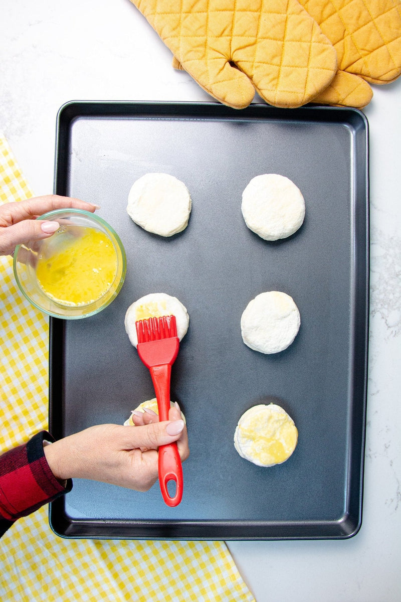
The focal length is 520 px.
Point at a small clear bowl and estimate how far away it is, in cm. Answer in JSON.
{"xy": [57, 244], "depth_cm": 53.9}
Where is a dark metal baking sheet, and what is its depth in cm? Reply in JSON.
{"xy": [215, 318], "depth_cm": 57.9}
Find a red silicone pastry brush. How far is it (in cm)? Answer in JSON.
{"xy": [160, 373], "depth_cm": 52.4}
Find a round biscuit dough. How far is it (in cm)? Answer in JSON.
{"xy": [273, 206], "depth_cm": 56.2}
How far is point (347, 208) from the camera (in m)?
0.587
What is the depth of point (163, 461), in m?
0.465
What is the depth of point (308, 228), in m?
0.584
